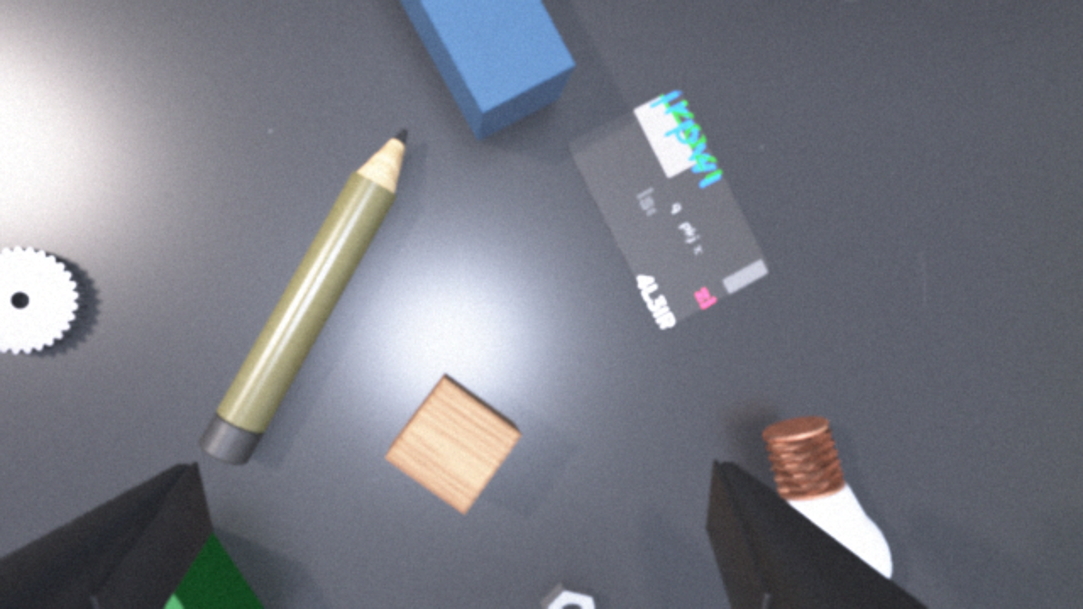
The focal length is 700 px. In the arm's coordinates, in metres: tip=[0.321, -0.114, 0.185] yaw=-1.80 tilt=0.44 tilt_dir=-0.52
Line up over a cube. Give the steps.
Cube: pixel (454, 444)
Spot straight below the gripper: (452, 409)
Offset right in the image ≈ 0.001 m
Offset up in the image ≈ -0.012 m
Image right, in the arm's axes = (cos(yaw), sin(yaw)) = (cos(-1.80), sin(-1.80)) = (-0.227, -0.974)
Image up, in the arm's axes = (-sin(yaw), cos(yaw)) = (0.974, -0.227)
Move = offset right × image right + offset up × image up = 0.001 × (-0.227, -0.974) + (-0.012) × (0.974, -0.227) = (-0.012, 0.002) m
Goal = tip + move = (0.321, -0.114) + (-0.012, 0.002) = (0.309, -0.112) m
Distance to move = √((-0.012)² + 0.002²) = 0.012 m
Lined up to begin with (within 0.02 m)? 0.012 < 0.02, so yes
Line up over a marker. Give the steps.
Marker: pixel (303, 308)
Spot straight below the gripper: (452, 409)
Offset right in the image ≈ -0.052 m
Offset up in the image ≈ 0.035 m
Image right, in the arm's axes = (cos(yaw), sin(yaw)) = (cos(-1.80), sin(-1.80)) = (-0.227, -0.974)
Image up, in the arm's axes = (-sin(yaw), cos(yaw)) = (0.974, -0.227)
Move = offset right × image right + offset up × image up = -0.052 × (-0.227, -0.974) + 0.035 × (0.974, -0.227) = (0.046, 0.043) m
Goal = tip + move = (0.321, -0.114) + (0.046, 0.043) = (0.367, -0.071) m
Distance to move = √(0.046² + 0.043²) = 0.063 m
Lined up to begin with (within 0.02 m)? 0.063 ≥ 0.02, so no
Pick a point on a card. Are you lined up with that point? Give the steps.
Card: pixel (669, 208)
Spot straight below the gripper: (452, 409)
Offset right in the image ≈ 0.090 m
Offset up in the image ≈ 0.076 m
Image right, in the arm's axes = (cos(yaw), sin(yaw)) = (cos(-1.80), sin(-1.80)) = (-0.227, -0.974)
Image up, in the arm's axes = (-sin(yaw), cos(yaw)) = (0.974, -0.227)
Move = offset right × image right + offset up × image up = 0.090 × (-0.227, -0.974) + 0.076 × (0.974, -0.227) = (0.054, -0.105) m
Goal = tip + move = (0.321, -0.114) + (0.054, -0.105) = (0.375, -0.219) m
Distance to move = √(0.054² + (-0.105)²) = 0.118 m
Lined up (within 0.02 m)? 0.118 ≥ 0.02, so no
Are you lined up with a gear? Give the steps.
Gear: pixel (46, 300)
Spot straight below the gripper: (452, 409)
Offset right in the image ≈ -0.144 m
Offset up in the image ≈ 0.038 m
Image right, in the arm's axes = (cos(yaw), sin(yaw)) = (cos(-1.80), sin(-1.80)) = (-0.227, -0.974)
Image up, in the arm's axes = (-sin(yaw), cos(yaw)) = (0.974, -0.227)
Move = offset right × image right + offset up × image up = -0.144 × (-0.227, -0.974) + 0.038 × (0.974, -0.227) = (0.070, 0.132) m
Goal = tip + move = (0.321, -0.114) + (0.070, 0.132) = (0.391, 0.018) m
Distance to move = √(0.070² + 0.132²) = 0.149 m
Lined up (within 0.02 m)? 0.149 ≥ 0.02, so no
